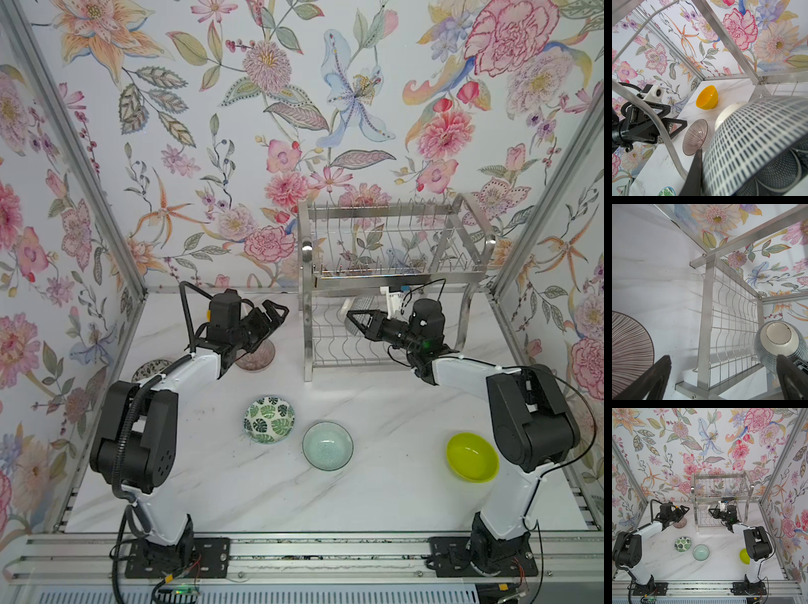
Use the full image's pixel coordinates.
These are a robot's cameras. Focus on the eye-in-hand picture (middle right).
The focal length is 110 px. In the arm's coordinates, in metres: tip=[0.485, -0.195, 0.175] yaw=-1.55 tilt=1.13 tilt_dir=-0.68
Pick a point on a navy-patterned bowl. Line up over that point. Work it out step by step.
Navy-patterned bowl: at (779, 339)
Going straight down, the gripper lands at: (644, 349)
Error right in the picture ≈ 0.163 m
Error up in the picture ≈ 0.013 m
Picture right, in the arm's axes = (cos(yaw), sin(yaw)) = (cos(-1.55), sin(-1.55)) = (0.021, -1.000)
Picture up, in the arm's axes = (-sin(yaw), cos(yaw)) = (1.000, 0.021)
Move = error right · picture right + error up · picture up = 0.163 · (0.021, -1.000) + 0.013 · (1.000, 0.021) = (0.016, -0.163) m
Target = tip + move = (0.485, -0.195) + (0.016, -0.163) = (0.501, -0.358) m
Length of the move = √(0.016² + (-0.163)²) = 0.164 m
Lined up already (within 0.02 m)? 0.164 ≥ 0.02, so no
